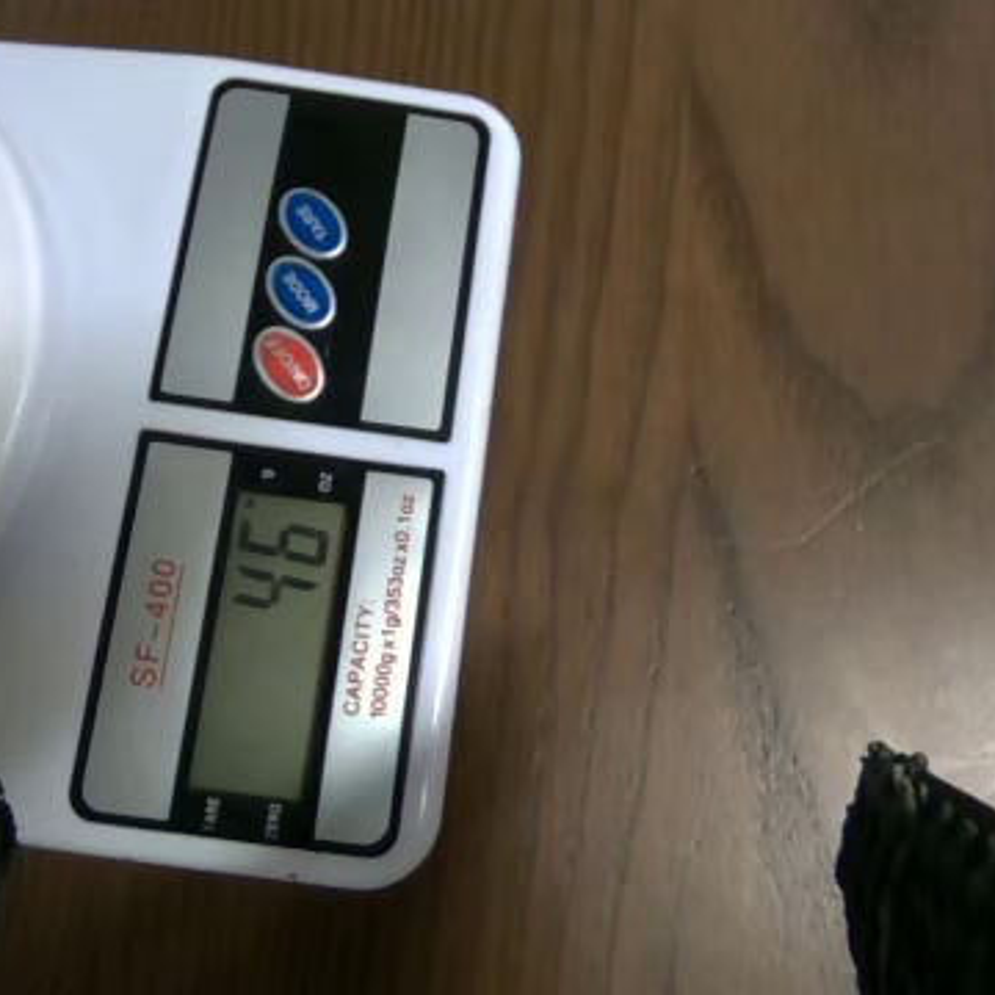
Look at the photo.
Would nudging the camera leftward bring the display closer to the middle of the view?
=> Yes
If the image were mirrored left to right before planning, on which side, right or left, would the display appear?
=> Right
